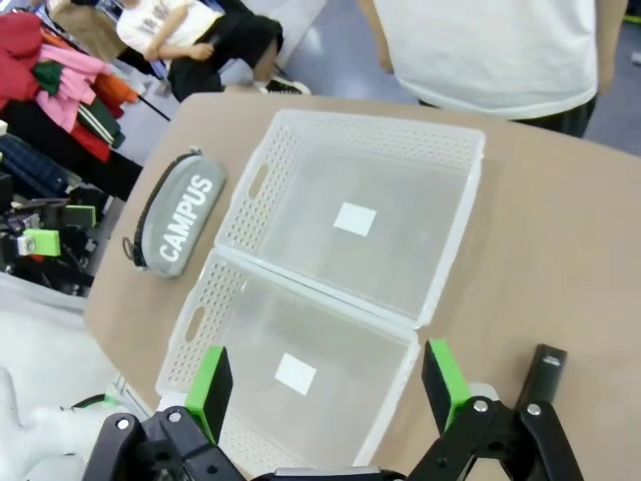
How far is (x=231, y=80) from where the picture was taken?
5.479 feet

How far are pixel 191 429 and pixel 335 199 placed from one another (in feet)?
1.359

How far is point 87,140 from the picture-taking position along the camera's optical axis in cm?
133.0

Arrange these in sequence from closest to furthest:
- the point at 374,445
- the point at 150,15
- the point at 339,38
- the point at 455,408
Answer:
the point at 455,408
the point at 374,445
the point at 150,15
the point at 339,38

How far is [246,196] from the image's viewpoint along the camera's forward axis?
18.88 inches

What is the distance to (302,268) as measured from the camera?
1.548ft

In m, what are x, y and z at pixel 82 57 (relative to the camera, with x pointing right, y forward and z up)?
(-1.028, 1.163, 0.814)

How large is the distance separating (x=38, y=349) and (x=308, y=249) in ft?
5.434

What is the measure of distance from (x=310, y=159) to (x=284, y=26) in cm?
217.6

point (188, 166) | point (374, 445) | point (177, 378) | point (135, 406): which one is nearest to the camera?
point (374, 445)

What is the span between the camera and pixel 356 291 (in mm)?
427

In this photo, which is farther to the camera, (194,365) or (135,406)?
(135,406)

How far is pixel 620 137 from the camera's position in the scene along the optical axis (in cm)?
95.2

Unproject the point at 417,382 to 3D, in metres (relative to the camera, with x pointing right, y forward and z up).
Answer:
(0.102, 0.363, -0.144)

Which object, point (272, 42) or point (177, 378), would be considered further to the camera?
point (272, 42)

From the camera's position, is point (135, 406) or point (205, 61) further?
point (205, 61)

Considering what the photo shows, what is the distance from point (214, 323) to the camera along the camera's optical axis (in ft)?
1.588

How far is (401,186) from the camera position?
44.5 centimetres

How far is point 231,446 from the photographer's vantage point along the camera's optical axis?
36.7 centimetres

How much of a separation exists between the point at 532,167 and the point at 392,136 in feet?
0.573

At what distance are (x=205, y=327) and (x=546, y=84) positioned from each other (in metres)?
0.590

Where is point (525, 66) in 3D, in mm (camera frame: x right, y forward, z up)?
(279, 401, 248)

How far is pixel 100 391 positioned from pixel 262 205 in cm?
184.8
